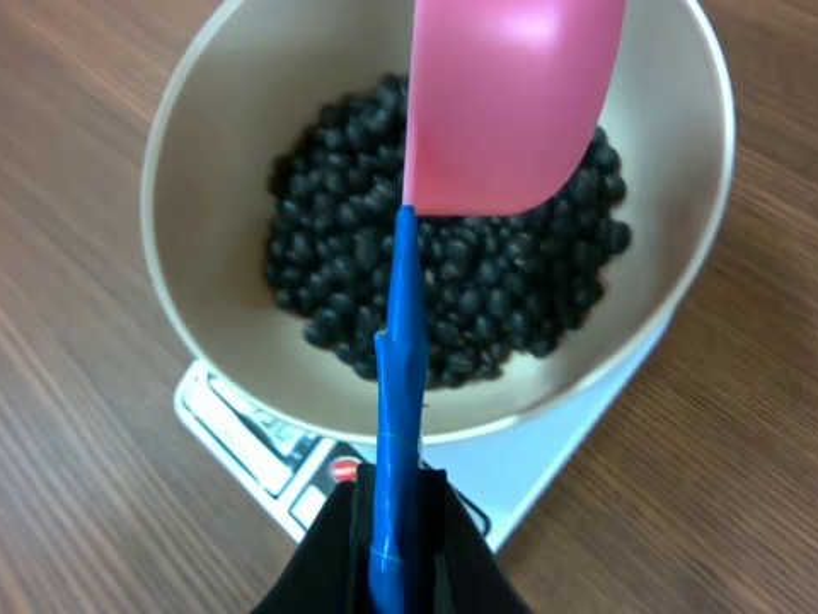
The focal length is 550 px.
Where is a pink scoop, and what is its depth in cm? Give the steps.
Position in the image: (512, 57)
Opposite edges: (409, 107), (602, 107)
Size in pixels = 602 - 409 = 193 px
True size ~ 3.3 cm
Depth = focal length * true size / size in pixels = 550 * 3.3 / 193 = 9.4 cm
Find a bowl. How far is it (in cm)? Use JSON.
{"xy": [285, 53], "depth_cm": 20.1}
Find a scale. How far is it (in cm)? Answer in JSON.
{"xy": [288, 463], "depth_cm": 23.2}
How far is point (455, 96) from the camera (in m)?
0.091
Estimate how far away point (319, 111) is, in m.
0.223
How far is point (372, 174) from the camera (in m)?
0.202
